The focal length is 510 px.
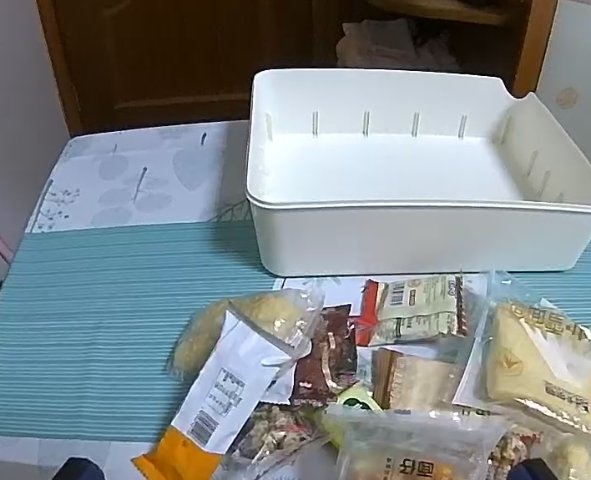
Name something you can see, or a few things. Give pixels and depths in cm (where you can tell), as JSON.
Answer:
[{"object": "empty white bin", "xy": [421, 192]}, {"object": "large flat cracker bag", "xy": [547, 367], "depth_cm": 32.5}, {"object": "orange-ended white sachet", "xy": [221, 401], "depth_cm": 29.1}]

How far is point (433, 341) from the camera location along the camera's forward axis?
0.383m

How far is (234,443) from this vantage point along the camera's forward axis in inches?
11.77

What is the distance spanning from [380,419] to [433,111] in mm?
410

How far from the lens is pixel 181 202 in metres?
0.514

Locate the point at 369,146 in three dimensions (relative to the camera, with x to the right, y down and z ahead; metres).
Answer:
(0.084, -0.109, 0.583)

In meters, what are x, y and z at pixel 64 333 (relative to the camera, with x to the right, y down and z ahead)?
(-0.193, 0.073, 0.393)

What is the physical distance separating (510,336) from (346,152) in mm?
302

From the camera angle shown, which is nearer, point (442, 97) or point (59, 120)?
point (442, 97)

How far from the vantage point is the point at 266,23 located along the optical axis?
148.8 cm

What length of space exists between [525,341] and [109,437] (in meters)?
0.307

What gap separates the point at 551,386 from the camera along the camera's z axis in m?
0.310

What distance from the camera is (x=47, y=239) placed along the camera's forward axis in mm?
480

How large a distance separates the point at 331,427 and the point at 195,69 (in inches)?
58.68

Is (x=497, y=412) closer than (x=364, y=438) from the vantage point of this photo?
No

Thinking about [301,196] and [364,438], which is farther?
[301,196]

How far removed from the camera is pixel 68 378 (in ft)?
1.183

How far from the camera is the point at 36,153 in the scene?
1.445 m
